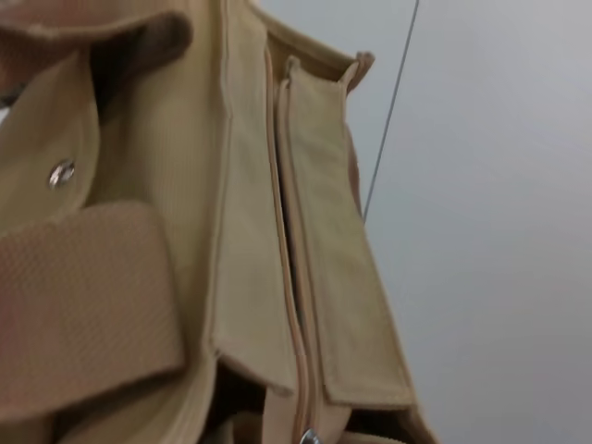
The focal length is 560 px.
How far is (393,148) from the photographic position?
57.9 centimetres

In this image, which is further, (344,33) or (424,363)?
(344,33)

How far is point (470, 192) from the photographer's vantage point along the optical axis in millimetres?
523

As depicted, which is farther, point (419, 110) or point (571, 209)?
point (419, 110)

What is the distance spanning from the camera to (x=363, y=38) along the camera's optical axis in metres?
0.62

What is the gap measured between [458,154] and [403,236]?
9.4 cm

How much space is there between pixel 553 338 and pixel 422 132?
22.6 centimetres

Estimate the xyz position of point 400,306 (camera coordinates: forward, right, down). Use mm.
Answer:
(541, 94, 81)

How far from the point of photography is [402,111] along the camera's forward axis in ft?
1.90

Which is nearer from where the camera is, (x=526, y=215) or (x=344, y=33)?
(x=526, y=215)

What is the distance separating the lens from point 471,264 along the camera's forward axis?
510mm

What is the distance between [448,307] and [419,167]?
0.14 metres

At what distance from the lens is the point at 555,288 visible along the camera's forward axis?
46.8 cm

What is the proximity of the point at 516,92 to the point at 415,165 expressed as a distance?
0.11 meters

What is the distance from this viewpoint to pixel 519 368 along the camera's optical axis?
47.5 cm

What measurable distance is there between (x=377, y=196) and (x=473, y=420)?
22.9 cm

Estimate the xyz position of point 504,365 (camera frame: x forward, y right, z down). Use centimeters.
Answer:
(48.2, 17.3, 12.2)

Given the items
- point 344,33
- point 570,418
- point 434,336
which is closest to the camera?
point 570,418

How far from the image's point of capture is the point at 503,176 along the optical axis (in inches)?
19.98

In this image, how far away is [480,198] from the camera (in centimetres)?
51.6

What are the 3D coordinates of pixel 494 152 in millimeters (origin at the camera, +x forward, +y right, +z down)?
(517, 176, -65)

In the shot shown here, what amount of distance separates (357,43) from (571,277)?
1.092 feet

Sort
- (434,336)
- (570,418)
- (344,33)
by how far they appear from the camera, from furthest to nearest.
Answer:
(344,33) → (434,336) → (570,418)
